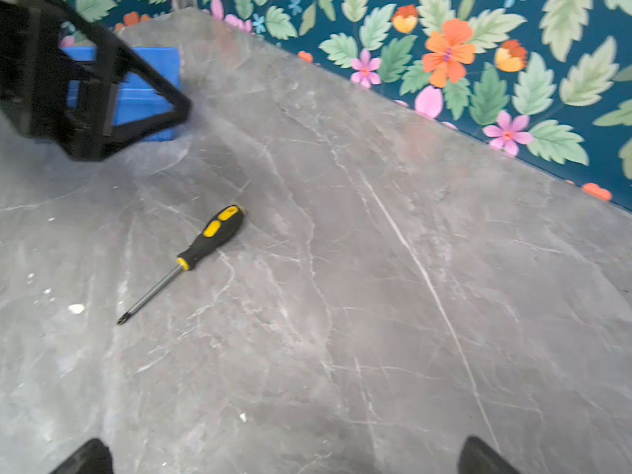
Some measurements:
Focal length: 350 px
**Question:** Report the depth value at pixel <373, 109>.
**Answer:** about 571 millimeters

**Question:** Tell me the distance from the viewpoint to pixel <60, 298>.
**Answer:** about 292 millimeters

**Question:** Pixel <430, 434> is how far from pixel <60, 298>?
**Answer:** about 331 millimeters

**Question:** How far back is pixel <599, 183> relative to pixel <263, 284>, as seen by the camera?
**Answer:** about 172 millimeters

